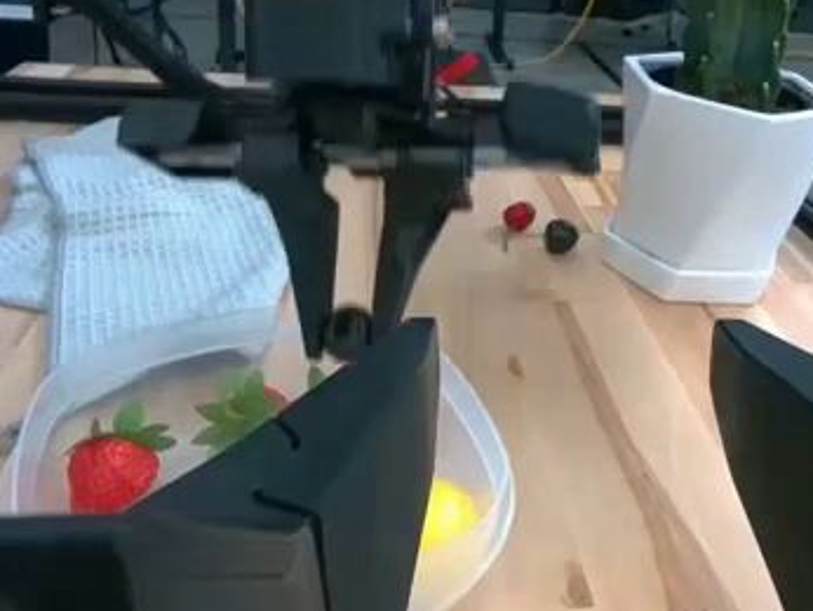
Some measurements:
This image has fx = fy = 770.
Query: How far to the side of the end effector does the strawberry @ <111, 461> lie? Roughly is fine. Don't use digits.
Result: Left: six inches
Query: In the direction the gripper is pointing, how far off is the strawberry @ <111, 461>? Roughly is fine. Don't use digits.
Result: Five inches
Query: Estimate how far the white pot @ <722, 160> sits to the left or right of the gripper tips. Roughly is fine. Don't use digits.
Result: Right: four inches
